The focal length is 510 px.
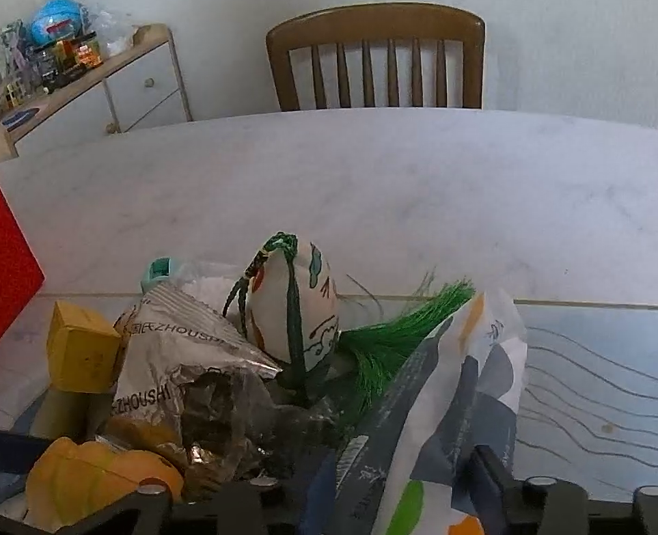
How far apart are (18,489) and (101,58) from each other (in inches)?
42.61

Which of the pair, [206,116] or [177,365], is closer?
[177,365]

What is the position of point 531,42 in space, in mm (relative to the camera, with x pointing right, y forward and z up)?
(430, 1006, 521)

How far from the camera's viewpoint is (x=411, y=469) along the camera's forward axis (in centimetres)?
12.3

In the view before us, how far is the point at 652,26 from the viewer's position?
2.938 feet

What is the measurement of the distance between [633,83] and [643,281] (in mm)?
997

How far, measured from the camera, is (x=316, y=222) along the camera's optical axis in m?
0.362

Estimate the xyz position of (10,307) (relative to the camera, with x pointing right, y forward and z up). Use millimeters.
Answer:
(-245, 337, -21)

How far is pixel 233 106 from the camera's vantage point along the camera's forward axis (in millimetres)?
1264

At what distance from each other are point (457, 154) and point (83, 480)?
364 mm

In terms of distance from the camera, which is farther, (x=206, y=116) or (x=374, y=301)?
(x=206, y=116)

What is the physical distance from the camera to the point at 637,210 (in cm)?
32.1

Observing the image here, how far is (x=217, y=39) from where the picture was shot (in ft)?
3.801

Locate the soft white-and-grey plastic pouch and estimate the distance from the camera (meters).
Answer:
(442, 426), 0.129 meters

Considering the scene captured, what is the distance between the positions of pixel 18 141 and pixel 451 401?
849mm

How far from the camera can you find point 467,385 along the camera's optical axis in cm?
13.6

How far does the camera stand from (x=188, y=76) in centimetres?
123.3

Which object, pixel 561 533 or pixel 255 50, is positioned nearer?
pixel 561 533
